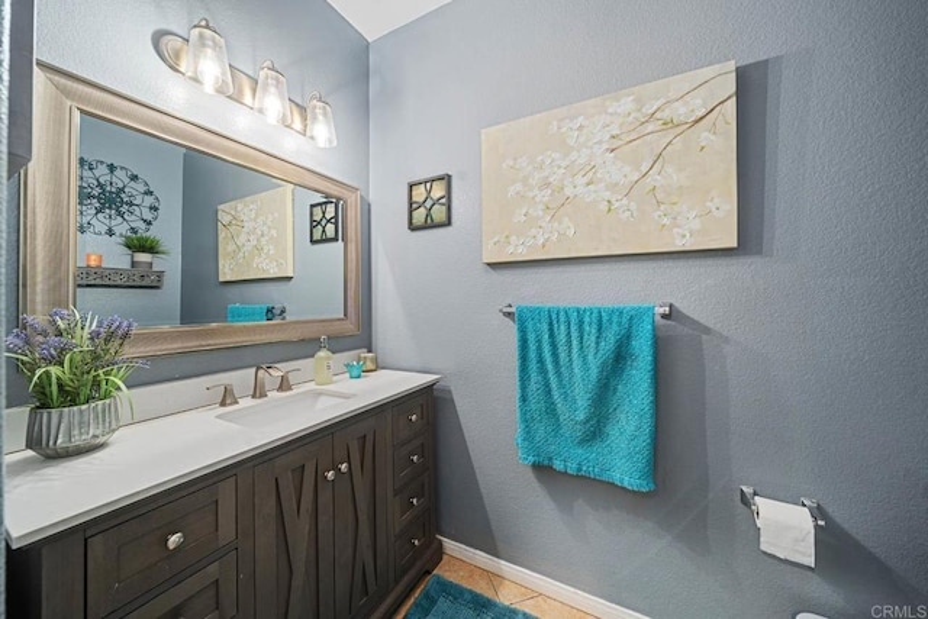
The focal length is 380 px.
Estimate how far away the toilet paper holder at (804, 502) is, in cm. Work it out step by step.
Opposite edges: (740, 501), (824, 518)
Physical size ≈ 25.7 cm
Size in the image = √((824 - 740)² + (518 - 501)²) = 86 px
Distance = focal length × physical size / size in the image = 380 × 25.7 / 86 = 113.6 cm
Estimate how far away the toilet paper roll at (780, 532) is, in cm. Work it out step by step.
Opposite edges: (755, 496), (814, 567)
Physical size ≈ 26.1 cm
Size in the image = √((814 - 755)² + (567 - 496)²) = 92 px
Distance = focal length × physical size / size in the image = 380 × 26.1 / 92 = 107.8 cm
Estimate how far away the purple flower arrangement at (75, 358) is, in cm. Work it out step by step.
Opposite edges: (8, 359), (144, 360)
Physical size ≈ 32.8 cm
Size in the image = √((144 - 8)² + (360 - 359)²) = 136 px
Distance = focal length × physical size / size in the image = 380 × 32.8 / 136 = 91.6 cm
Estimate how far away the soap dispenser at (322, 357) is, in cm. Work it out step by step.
Opposite edges: (323, 335), (323, 385)
Physical size ≈ 21.1 cm
Size in the image = 385 - 335 = 50 px
Distance = focal length × physical size / size in the image = 380 × 21.1 / 50 = 160.4 cm
